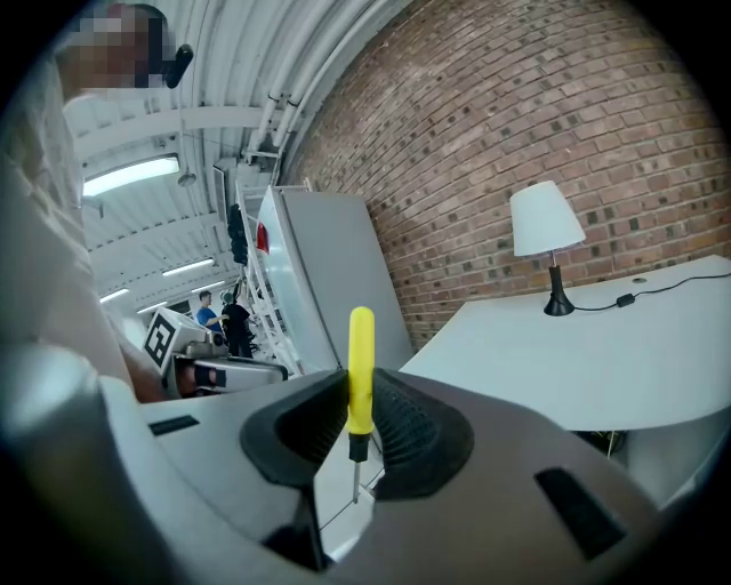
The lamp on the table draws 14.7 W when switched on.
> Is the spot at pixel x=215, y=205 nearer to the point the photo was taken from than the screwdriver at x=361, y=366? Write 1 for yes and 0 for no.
0
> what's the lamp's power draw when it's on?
The lamp draws 14.7 W when switched on.
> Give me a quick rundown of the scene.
A gripper is holding a small screwdriver upright in an indoor workspace with a brick wall. A lamp sits on a table to the right, and a tall grey cabinet stands further back. Someone is close by on the left, with a couple more people in the background.
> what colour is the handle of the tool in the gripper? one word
Yellow
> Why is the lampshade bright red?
It isn't red, the lampshade is white.
